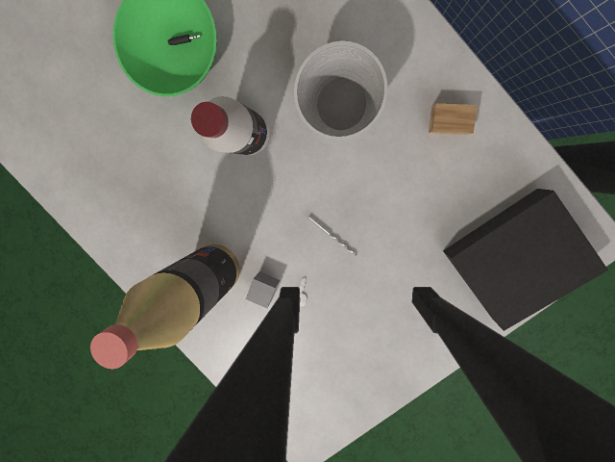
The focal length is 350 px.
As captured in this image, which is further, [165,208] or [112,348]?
[165,208]

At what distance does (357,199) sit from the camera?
43.4 cm

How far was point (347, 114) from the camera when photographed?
0.413 m

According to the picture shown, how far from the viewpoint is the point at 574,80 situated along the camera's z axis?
687 mm

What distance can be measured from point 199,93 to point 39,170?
0.831 feet

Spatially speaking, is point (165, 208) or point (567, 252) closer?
point (567, 252)

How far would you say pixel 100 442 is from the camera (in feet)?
5.397

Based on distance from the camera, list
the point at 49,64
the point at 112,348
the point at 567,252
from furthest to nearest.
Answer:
the point at 49,64, the point at 567,252, the point at 112,348

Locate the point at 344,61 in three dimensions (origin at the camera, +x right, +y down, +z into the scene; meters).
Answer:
(0.039, -0.178, 0.364)

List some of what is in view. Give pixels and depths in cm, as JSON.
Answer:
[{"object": "box", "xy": [526, 258], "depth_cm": 39.0}, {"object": "block", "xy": [262, 290], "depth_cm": 43.9}, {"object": "key", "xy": [302, 294], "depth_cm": 46.2}, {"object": "bottle", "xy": [167, 305], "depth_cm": 30.6}, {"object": "cup", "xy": [340, 89], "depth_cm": 40.9}]

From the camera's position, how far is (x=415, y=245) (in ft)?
1.432

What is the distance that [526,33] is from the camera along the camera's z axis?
70.1 cm

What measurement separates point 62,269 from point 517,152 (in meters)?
1.719

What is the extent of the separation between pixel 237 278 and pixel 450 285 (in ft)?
0.909

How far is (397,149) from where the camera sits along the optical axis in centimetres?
41.8

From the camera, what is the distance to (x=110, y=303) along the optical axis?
1.502 metres

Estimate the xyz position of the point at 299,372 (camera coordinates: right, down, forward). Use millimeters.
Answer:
(-11, 198, 487)

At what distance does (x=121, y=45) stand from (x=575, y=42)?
73.5 cm
